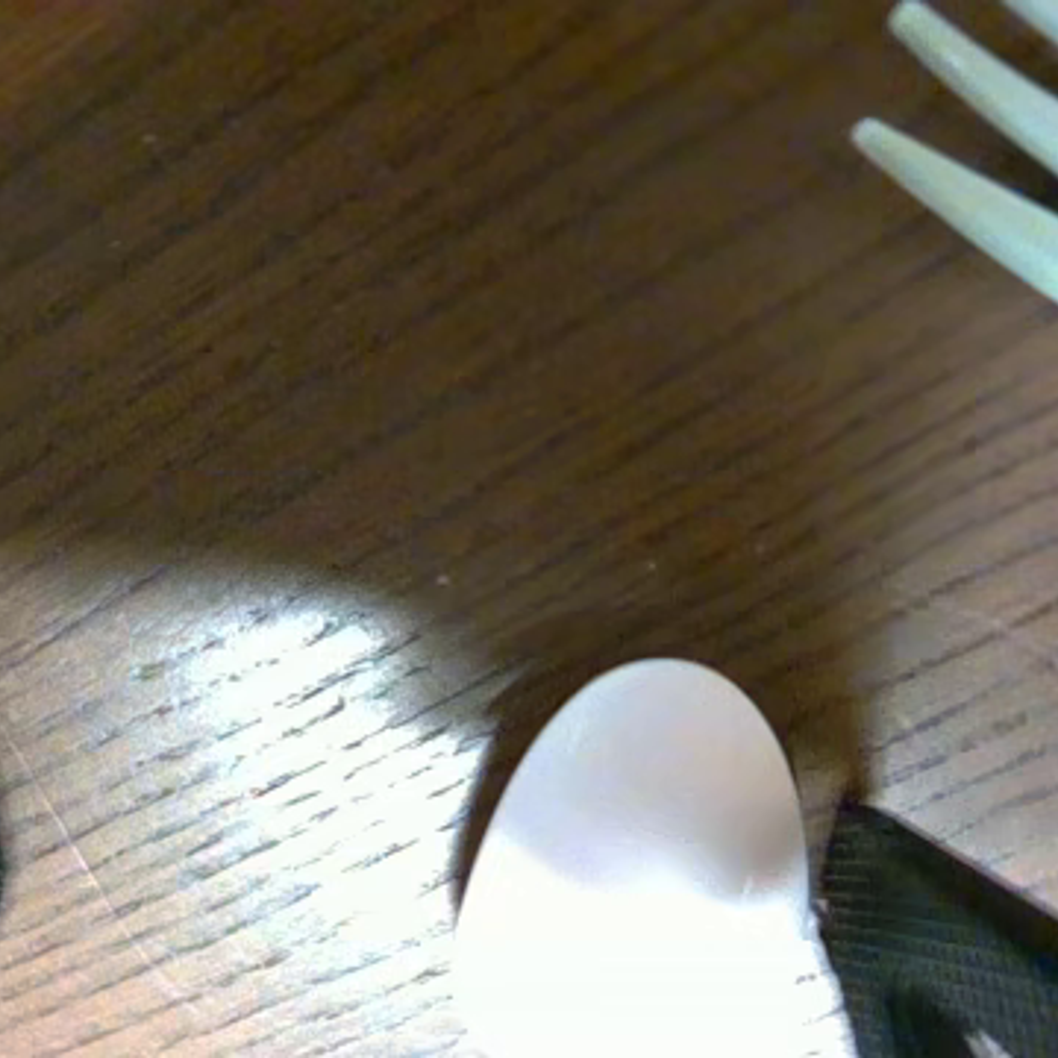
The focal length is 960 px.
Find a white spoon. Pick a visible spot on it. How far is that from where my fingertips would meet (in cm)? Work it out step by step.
Where the fingertips would meet: pixel (400, 875), depth ≈ 9.5 cm
White spoon: pixel (636, 930), depth ≈ 10.0 cm
Ahead = object depth - fingertip depth = 10.0 - 9.5 = 0.5 cm
Right of the fingertips ≈ 2.5 cm
Down from the fingertips ≈ 0.8 cm
Total distance = √(ahead² + right² + down²) = √(0.5² + 2.5² + 0.8²) = 2.7 cm
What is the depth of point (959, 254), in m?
0.071
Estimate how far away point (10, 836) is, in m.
0.096
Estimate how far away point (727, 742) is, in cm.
8.9
